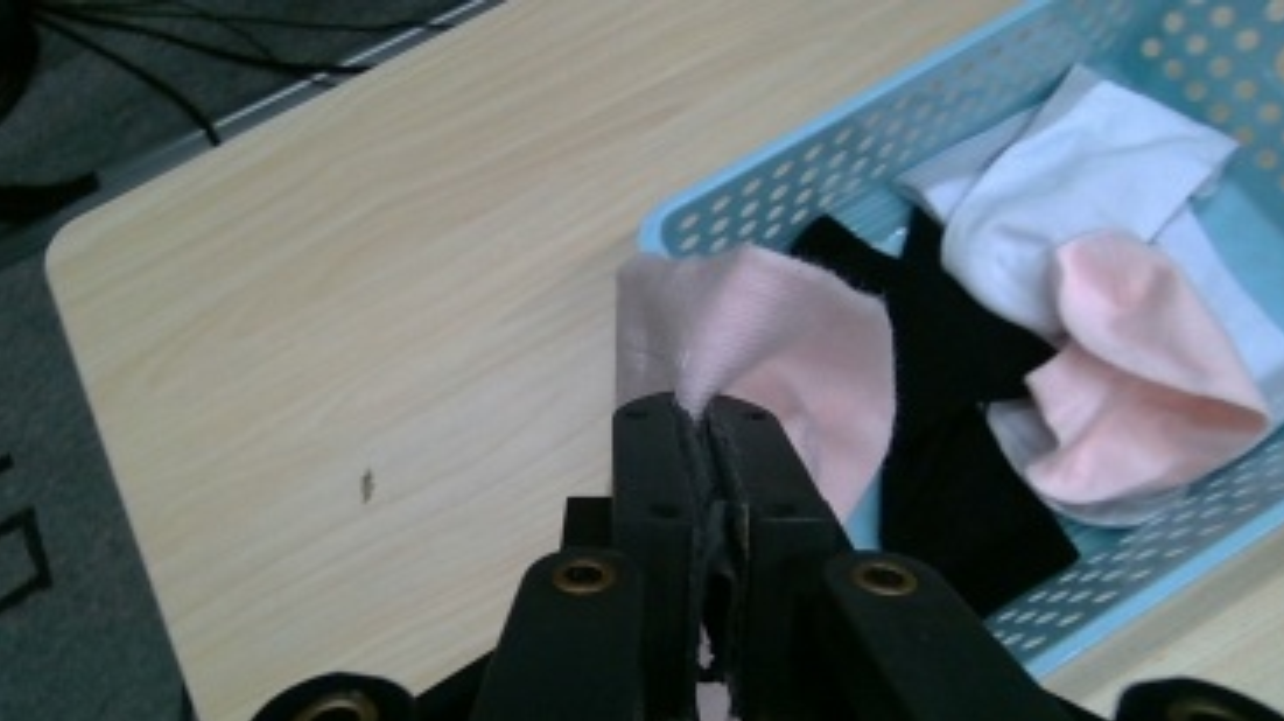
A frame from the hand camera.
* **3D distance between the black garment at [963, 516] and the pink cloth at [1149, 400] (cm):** 8.5
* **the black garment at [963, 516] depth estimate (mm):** 326
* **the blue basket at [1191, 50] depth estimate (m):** 0.353
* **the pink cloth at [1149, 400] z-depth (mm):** 305
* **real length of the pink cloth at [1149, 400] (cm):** 9.9
